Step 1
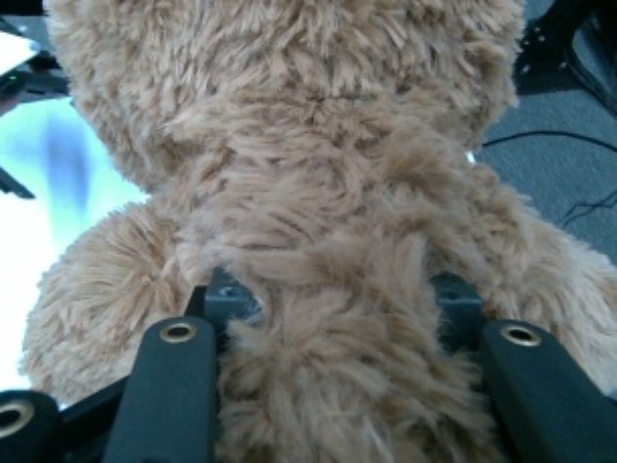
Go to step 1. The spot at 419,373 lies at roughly 7.0 cm from the camera.
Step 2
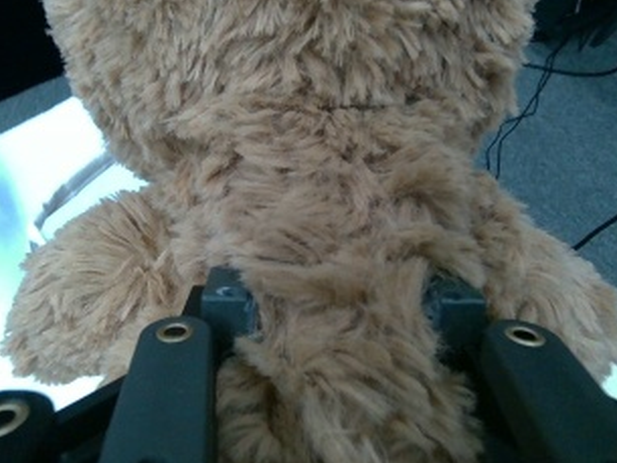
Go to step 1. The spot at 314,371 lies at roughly 7.0 cm from the camera.
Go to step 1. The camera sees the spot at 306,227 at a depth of 8.3 cm.
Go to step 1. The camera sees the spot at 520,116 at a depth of 147.9 cm.
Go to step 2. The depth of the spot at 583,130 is 138.7 cm.
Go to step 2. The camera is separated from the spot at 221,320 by 7.7 cm.
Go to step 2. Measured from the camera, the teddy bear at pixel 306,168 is 8.8 cm away.
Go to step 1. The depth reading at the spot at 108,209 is 47.2 cm.
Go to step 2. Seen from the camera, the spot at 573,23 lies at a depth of 144.0 cm.
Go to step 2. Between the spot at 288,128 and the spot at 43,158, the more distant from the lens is the spot at 43,158.
